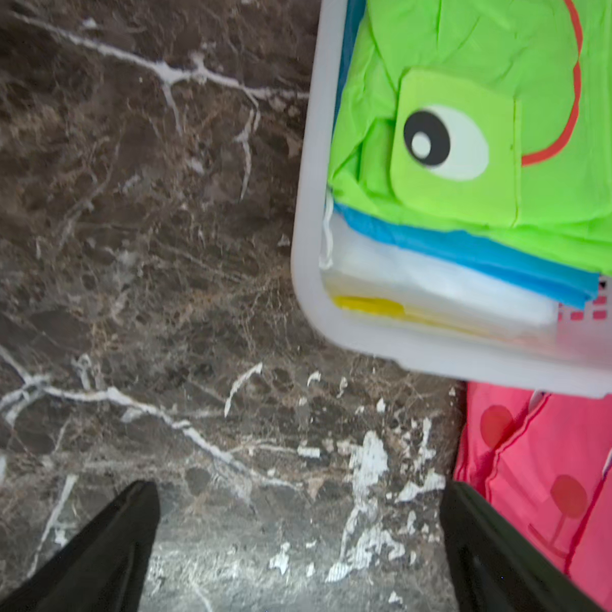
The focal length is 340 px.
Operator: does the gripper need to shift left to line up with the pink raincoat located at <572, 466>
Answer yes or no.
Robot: No
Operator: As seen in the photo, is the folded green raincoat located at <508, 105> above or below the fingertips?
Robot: Above
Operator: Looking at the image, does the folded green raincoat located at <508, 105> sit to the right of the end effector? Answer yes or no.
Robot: Yes
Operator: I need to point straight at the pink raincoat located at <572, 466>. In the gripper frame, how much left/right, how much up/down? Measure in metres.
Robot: Right: 0.238 m, down: 0.165 m
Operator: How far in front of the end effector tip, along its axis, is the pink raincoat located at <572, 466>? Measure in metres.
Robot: 0.144 m
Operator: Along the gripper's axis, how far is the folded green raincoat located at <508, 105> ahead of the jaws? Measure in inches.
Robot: 6.2 in
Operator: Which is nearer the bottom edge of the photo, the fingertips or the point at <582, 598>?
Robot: The point at <582, 598>
